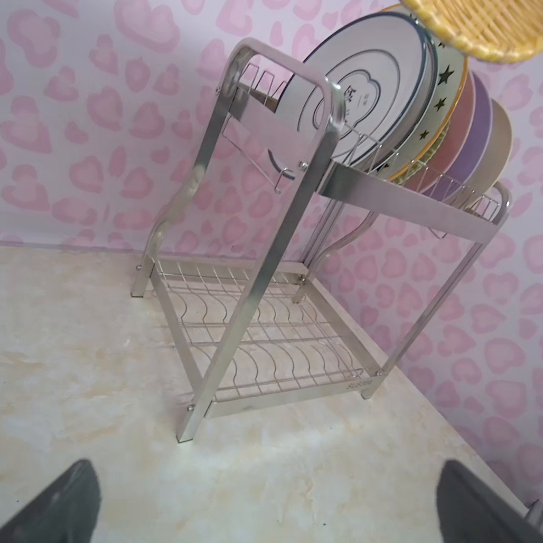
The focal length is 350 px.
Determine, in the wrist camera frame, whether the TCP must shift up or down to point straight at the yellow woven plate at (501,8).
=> up
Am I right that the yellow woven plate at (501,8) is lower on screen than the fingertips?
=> no
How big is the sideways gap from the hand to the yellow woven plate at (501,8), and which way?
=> 12.8 cm right
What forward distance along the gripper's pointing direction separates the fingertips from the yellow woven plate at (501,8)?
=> 17.1 cm
